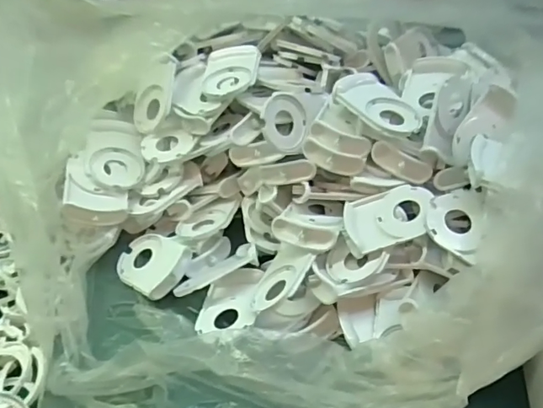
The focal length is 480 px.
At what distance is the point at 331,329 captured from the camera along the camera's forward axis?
409mm

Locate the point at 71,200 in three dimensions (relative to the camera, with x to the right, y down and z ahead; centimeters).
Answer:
(-19.4, -0.3, 49.1)

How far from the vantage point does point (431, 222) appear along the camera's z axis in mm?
378

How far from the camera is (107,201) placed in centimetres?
50.4

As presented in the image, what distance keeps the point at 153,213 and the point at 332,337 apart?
0.233 meters

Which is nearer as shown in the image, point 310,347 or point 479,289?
point 479,289

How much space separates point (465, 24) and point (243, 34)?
0.262m

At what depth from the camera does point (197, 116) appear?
48.8cm

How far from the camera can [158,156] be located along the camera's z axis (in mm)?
505

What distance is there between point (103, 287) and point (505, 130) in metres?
0.408

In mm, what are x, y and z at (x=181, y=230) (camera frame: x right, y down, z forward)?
(-92, 28, 508)

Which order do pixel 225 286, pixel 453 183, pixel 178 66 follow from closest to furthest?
pixel 453 183 < pixel 225 286 < pixel 178 66

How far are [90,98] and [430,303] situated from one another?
435 mm

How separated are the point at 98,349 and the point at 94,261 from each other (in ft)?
0.315

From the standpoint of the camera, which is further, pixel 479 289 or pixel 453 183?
pixel 453 183

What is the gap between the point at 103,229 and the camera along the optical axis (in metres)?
0.498

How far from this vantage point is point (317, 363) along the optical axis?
1.273 feet

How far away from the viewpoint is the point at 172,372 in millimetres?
373

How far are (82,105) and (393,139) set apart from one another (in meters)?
0.359

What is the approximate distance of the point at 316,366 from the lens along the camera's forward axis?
1.270 ft

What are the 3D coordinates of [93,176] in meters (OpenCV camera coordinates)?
(-0.180, -0.027, 0.512)

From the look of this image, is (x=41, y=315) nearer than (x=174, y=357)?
No

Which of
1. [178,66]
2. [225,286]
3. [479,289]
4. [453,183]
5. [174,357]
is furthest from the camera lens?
[178,66]
